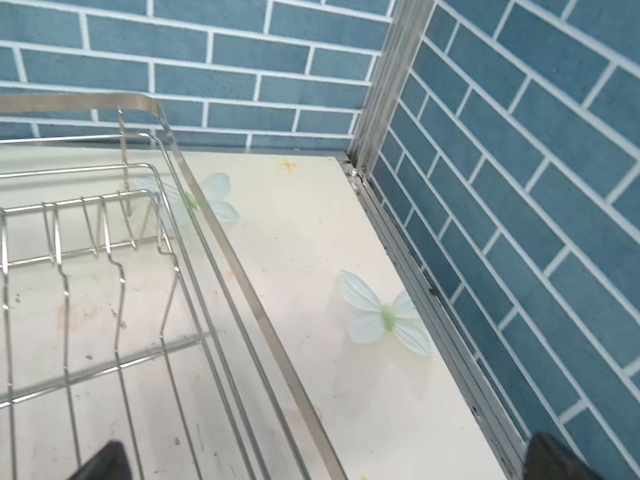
Camera view: the dish rack at x=2, y=289 left or right of the gripper?
left
What's the depth to the dish rack at x=2, y=289? A rough figure will do.
about 315 mm
